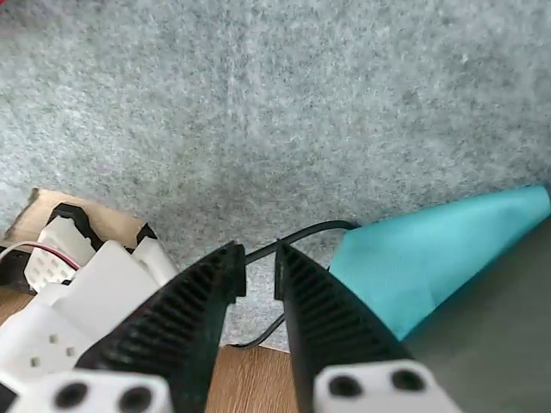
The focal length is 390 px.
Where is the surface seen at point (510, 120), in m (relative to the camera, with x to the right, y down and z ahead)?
(0.088, -0.030, 0.145)

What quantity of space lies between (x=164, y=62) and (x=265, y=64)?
44 mm

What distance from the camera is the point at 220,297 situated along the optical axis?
0.112m

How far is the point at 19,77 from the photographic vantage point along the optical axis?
7.38 inches

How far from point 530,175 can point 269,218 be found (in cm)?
11.3

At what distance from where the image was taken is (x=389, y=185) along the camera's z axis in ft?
0.563

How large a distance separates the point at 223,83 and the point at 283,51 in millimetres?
29

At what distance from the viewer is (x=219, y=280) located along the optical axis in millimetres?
112

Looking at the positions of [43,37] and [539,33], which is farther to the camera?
[43,37]

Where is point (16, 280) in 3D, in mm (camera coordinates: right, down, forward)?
(-183, 58, 282)

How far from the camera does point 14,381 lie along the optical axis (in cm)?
17.7

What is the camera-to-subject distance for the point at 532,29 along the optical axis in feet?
0.418

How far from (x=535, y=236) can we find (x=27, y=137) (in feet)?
0.792

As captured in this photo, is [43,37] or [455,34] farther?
[43,37]

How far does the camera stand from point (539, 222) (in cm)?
15.2

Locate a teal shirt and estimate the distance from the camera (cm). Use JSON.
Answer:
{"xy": [430, 263], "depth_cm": 16.9}

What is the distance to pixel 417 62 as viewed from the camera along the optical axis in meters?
0.142

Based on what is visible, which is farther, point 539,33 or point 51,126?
point 51,126
